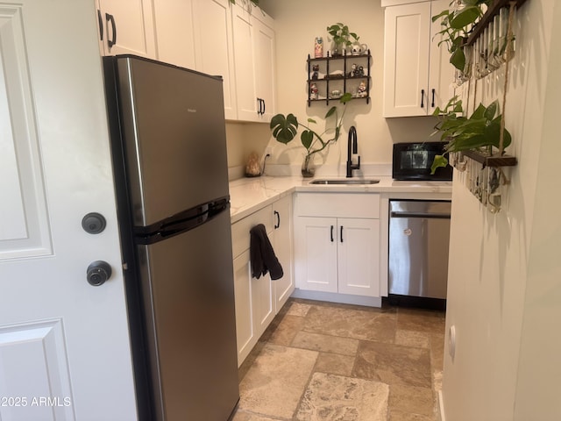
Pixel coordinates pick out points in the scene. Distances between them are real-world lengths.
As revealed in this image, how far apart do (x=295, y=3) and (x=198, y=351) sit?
291 centimetres

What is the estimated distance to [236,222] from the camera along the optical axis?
1.92 meters

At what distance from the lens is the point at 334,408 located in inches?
72.9

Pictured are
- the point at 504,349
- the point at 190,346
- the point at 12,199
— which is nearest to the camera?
the point at 504,349

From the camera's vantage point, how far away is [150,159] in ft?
3.83

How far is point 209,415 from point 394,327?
1486mm

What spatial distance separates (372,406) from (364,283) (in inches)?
42.5

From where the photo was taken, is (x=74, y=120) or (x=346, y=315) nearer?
(x=74, y=120)

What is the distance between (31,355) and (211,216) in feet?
2.44

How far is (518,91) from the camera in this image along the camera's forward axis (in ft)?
2.20

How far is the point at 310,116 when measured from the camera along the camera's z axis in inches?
133

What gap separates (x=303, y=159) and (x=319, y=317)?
4.59ft

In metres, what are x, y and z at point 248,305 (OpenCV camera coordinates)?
(-0.17, 0.52, 2.10)

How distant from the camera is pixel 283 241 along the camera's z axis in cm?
271

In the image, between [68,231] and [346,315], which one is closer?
[68,231]

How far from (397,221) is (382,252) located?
249 millimetres

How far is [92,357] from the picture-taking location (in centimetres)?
114

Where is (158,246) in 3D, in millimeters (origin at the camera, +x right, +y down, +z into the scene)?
(-388, 113, 1223)

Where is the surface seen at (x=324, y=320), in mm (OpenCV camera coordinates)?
(314, 782, 2740)

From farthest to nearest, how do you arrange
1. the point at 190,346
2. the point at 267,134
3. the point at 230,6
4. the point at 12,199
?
the point at 267,134
the point at 230,6
the point at 190,346
the point at 12,199

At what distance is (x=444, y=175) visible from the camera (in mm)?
2865

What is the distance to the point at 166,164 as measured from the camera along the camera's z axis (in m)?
1.24

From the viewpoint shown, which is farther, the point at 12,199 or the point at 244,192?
the point at 244,192
